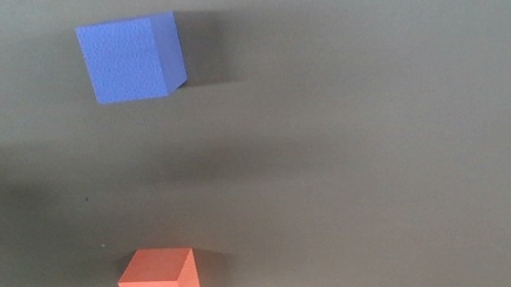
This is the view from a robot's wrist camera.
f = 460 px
Would the NumPy slice img[:, img.shape[1] // 2:] include the orange block at [159, 285]?
Options: no | yes
no
With a gradient filter shading the upper part of the frame, which of the orange block at [159, 285] or the blue block at [131, 55] receives heavier shading?
Options: the blue block | the orange block
the blue block
Which way should the blue block at [131, 55] slide to reach the nearer side edge of the photo, left or right?
Options: left | right
left
